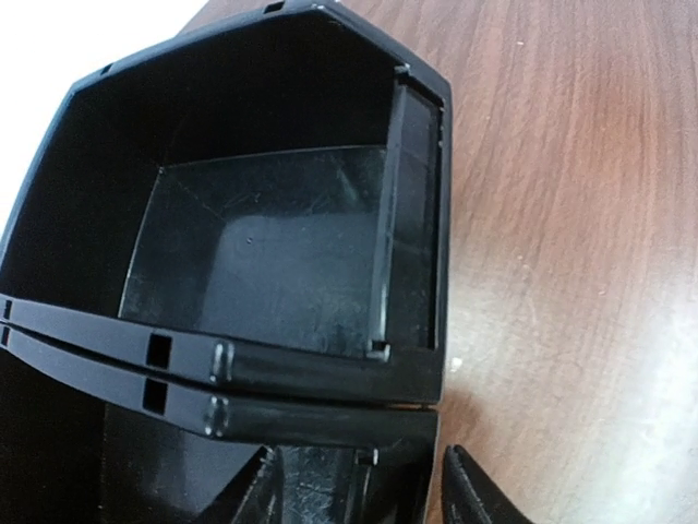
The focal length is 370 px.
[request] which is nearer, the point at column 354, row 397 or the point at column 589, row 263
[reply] the point at column 354, row 397
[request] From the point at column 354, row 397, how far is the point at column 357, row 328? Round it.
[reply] approx. 6 cm
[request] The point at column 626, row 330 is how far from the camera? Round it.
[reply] approx. 12 cm
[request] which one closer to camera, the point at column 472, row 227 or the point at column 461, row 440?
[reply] the point at column 461, row 440
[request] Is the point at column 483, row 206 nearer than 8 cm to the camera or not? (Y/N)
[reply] N
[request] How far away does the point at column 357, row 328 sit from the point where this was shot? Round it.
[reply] approx. 14 cm
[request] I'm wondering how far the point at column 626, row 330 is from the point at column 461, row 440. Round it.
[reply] approx. 8 cm
